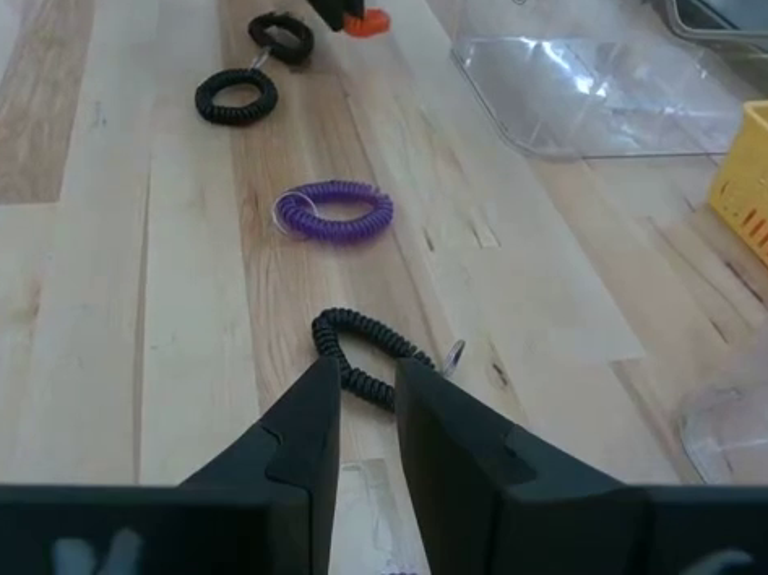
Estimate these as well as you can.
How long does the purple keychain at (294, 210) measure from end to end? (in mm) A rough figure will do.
approximately 59 mm
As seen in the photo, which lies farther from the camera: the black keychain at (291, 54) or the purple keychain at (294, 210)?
the black keychain
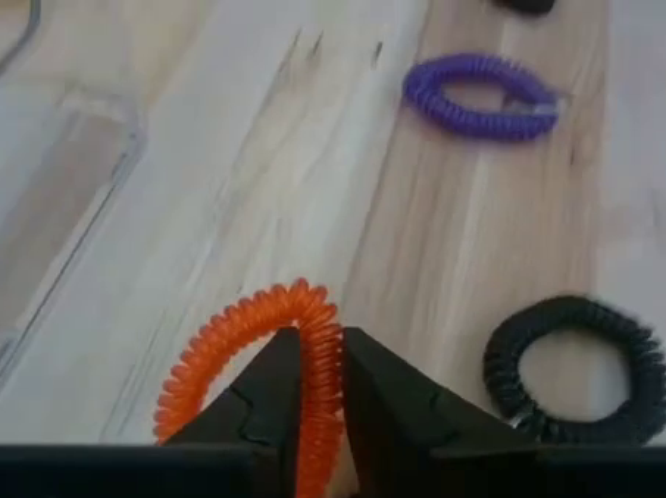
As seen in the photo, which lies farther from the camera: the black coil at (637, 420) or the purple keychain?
the purple keychain
